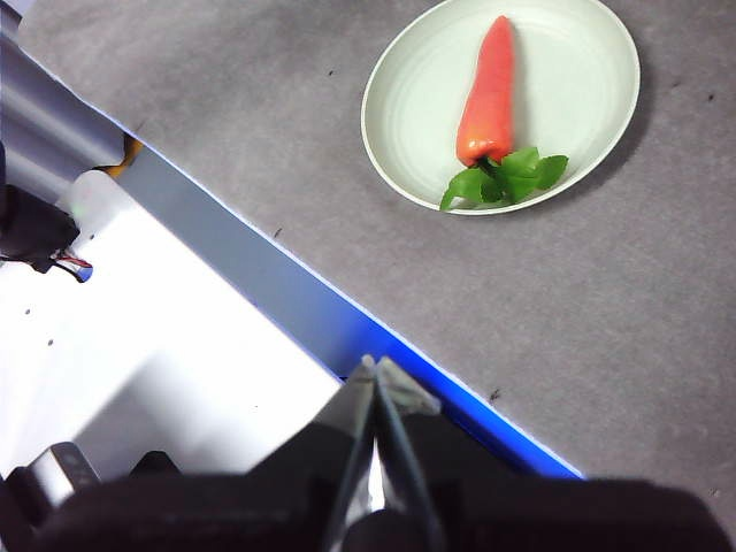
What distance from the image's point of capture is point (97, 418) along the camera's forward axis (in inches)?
17.17

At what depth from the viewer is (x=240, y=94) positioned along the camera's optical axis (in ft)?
1.639

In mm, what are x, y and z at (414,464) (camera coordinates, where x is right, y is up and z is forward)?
(6, -31, 84)

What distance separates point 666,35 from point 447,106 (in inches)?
6.39

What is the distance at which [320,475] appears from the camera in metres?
0.078

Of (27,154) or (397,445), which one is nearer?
(397,445)

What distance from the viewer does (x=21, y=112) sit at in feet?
4.434

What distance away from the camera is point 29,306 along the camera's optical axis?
0.504 metres

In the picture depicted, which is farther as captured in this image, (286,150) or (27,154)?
(27,154)

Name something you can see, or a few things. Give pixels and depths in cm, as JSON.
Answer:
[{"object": "carrot", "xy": [488, 94], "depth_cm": 37.0}, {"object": "green plate", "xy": [598, 69], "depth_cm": 37.5}]

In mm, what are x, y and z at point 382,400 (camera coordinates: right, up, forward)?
(1, -27, 110)

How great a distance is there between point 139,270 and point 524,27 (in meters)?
0.389

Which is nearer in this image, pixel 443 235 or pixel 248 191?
pixel 443 235

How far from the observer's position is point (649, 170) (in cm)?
34.8

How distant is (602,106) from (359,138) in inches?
7.36

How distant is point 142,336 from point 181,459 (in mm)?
114

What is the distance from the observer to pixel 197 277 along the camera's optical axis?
449 mm

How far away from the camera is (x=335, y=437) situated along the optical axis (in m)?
0.091
